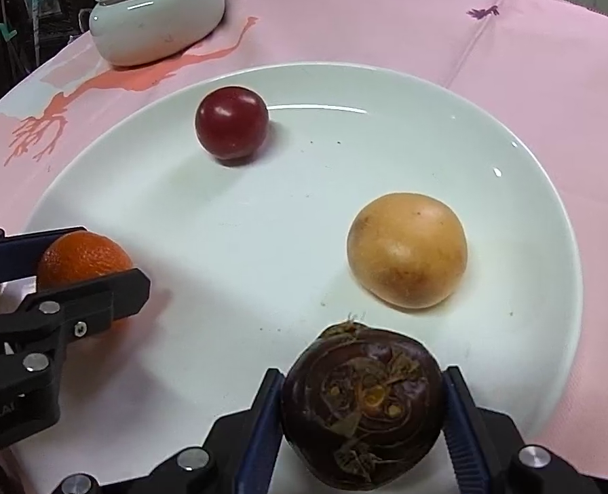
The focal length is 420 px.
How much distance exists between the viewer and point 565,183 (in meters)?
0.188

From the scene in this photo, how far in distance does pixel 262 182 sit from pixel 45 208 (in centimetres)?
12.2

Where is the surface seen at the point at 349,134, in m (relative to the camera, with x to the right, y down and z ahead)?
(0.024, -0.062, 0.222)

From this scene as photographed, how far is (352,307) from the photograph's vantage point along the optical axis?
16.2cm

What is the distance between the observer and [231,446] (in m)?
0.085

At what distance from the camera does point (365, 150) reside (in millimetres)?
215

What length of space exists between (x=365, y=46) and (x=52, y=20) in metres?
1.410

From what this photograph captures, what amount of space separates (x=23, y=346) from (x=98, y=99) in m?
0.296

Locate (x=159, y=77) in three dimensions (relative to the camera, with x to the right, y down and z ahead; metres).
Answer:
(-0.127, -0.144, 0.321)

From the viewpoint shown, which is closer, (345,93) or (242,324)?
(242,324)

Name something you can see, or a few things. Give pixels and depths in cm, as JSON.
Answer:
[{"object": "tan round fruit", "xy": [406, 250], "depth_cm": 14.0}]

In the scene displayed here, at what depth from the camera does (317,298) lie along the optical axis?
0.168 metres

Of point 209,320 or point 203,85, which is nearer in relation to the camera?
point 209,320

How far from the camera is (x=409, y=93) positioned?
0.210 metres

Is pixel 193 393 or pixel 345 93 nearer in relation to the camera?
pixel 193 393

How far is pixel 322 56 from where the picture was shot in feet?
0.940

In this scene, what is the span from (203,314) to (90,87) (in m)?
0.305

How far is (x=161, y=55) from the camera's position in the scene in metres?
0.345
